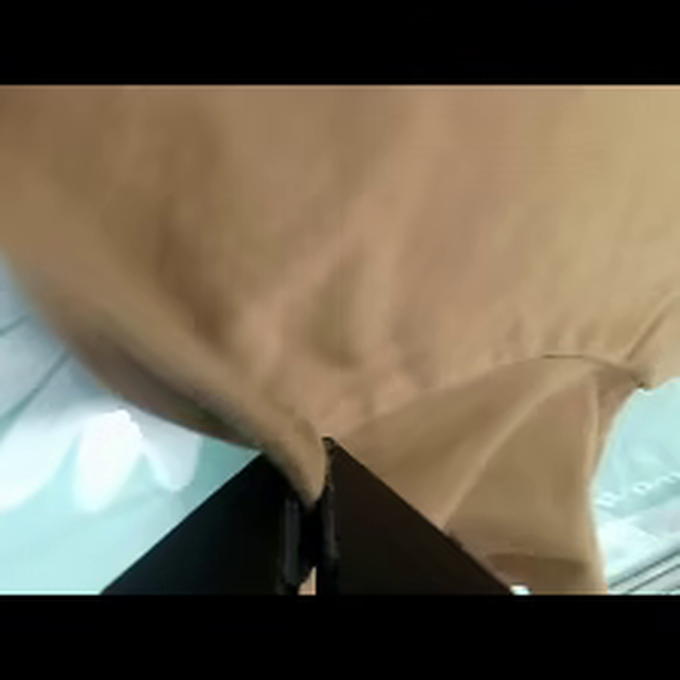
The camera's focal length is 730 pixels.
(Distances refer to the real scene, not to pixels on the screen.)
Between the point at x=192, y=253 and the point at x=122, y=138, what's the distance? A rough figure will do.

3 cm

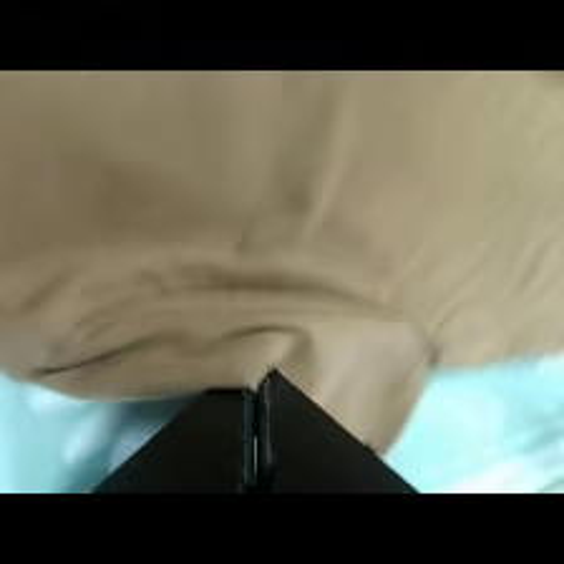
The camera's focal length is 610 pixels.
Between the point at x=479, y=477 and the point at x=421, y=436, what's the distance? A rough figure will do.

10 cm

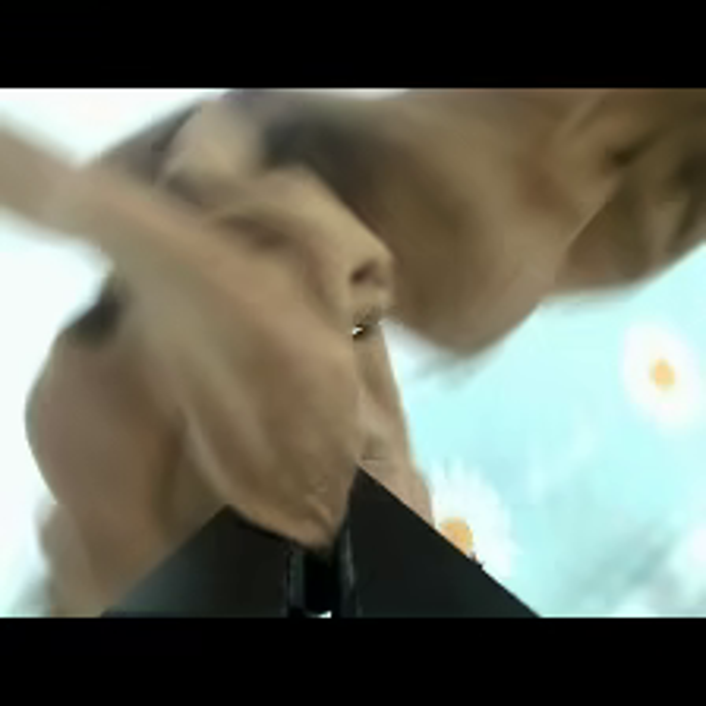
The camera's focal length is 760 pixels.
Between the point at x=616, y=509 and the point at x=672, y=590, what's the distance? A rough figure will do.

9 cm

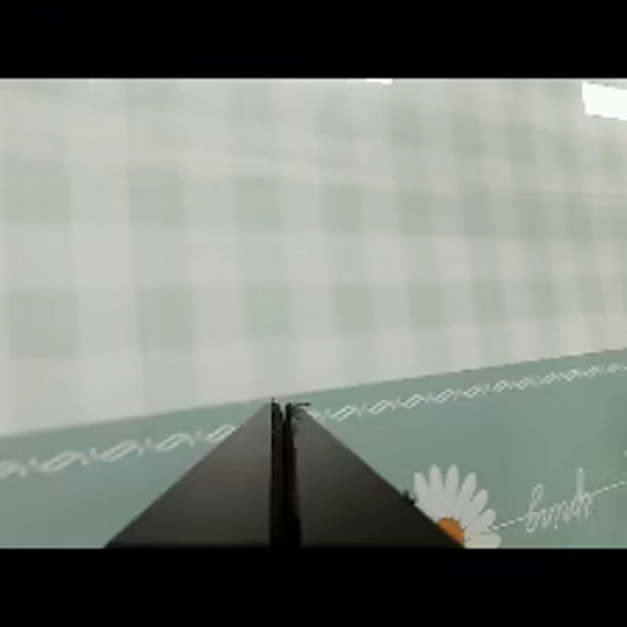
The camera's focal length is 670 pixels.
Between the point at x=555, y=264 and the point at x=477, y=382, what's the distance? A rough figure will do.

16 cm

